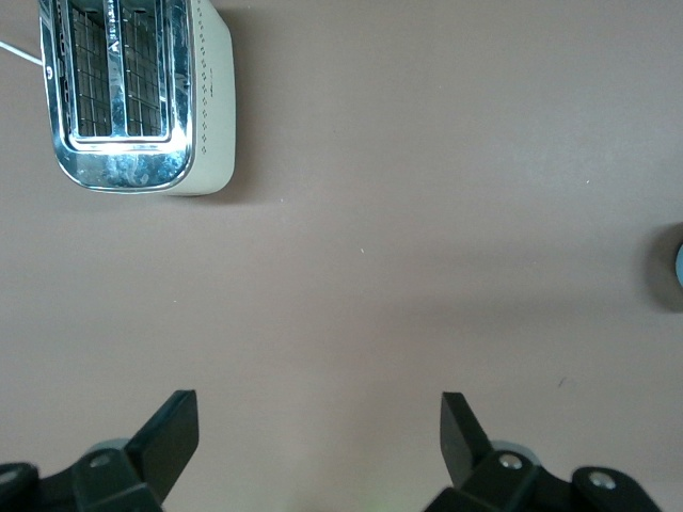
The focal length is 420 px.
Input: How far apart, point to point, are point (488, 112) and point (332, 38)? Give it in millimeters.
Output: 244mm.
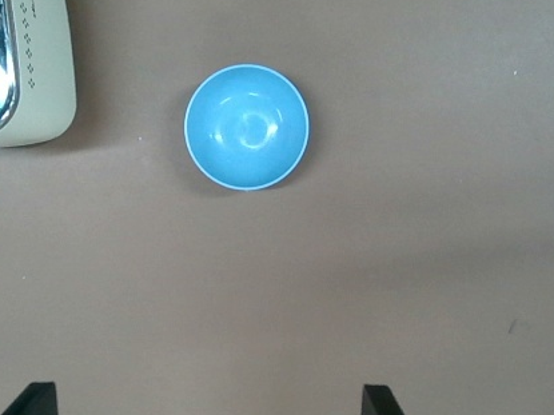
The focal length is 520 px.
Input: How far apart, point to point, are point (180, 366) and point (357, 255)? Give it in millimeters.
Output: 261mm.
